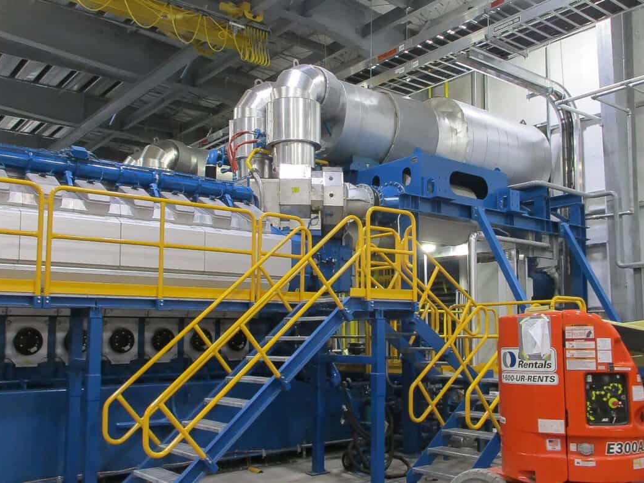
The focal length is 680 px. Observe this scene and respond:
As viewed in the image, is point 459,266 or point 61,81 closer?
point 459,266

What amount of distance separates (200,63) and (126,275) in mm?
9127

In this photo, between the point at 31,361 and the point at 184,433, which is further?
the point at 31,361

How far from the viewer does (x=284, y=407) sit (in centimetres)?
929

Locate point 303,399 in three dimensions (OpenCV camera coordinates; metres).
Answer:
(-0.26, 2.21, 9.48)

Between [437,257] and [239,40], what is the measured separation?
5.42m

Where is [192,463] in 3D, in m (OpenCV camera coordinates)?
(-1.20, 2.06, 6.36)

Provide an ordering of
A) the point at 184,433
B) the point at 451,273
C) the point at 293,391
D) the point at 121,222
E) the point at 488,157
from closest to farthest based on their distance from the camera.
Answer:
the point at 184,433
the point at 121,222
the point at 293,391
the point at 488,157
the point at 451,273

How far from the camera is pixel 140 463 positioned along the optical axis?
306 inches

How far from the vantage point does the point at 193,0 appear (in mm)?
12054

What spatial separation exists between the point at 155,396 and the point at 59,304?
2.00 m

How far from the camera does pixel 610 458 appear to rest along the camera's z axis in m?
4.93

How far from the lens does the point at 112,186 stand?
877 cm

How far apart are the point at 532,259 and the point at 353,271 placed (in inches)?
149

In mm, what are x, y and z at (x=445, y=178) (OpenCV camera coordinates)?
(1913, -980, 10420)

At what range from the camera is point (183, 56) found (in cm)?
1330

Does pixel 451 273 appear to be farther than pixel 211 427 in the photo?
Yes

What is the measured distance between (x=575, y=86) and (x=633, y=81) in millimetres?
2441

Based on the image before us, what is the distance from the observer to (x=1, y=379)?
25.1 feet

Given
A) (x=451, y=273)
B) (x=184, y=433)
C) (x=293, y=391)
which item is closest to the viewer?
(x=184, y=433)

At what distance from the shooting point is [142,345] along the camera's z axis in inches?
338

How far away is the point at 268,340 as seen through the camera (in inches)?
289

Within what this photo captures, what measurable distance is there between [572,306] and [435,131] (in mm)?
3895
